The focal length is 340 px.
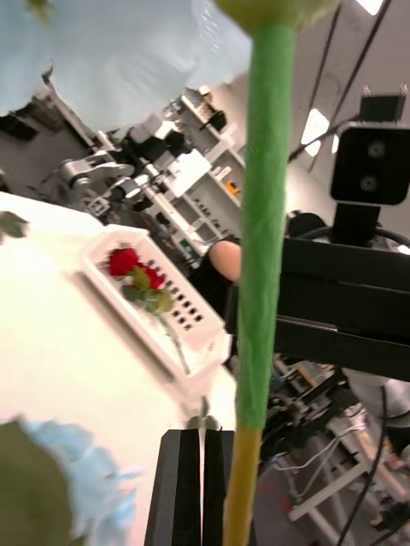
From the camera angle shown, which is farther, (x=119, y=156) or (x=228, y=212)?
(x=228, y=212)

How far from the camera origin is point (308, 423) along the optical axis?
94.5cm

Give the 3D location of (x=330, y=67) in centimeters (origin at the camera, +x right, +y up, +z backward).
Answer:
(148.1, 238.9, -384.0)

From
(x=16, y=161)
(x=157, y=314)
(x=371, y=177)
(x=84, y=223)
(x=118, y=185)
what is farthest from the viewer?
(x=16, y=161)

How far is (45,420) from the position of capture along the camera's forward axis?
37.3 centimetres

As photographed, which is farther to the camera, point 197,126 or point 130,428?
point 197,126

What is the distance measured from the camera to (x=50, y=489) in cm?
31.3

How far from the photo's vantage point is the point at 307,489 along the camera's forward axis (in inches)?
113.67

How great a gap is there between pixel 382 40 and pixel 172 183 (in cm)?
229.2

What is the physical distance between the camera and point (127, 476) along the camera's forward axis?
41.0 cm

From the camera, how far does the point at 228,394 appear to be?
2.935 feet

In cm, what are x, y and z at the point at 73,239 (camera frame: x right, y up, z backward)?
(-31.1, 8.2, -80.0)

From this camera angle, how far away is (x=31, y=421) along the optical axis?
35.7 cm

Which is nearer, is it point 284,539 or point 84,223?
point 84,223

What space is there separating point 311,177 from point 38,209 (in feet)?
19.778

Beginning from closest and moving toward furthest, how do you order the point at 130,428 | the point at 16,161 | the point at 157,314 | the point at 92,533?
the point at 92,533
the point at 130,428
the point at 157,314
the point at 16,161

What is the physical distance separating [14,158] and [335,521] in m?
4.246

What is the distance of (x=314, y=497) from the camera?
7.963ft

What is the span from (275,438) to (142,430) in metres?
0.662

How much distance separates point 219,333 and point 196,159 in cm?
240.9

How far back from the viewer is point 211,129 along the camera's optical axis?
6014 millimetres

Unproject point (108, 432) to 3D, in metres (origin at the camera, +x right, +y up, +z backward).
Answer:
(-0.125, -0.211, -0.440)

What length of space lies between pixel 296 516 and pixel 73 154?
17.296ft
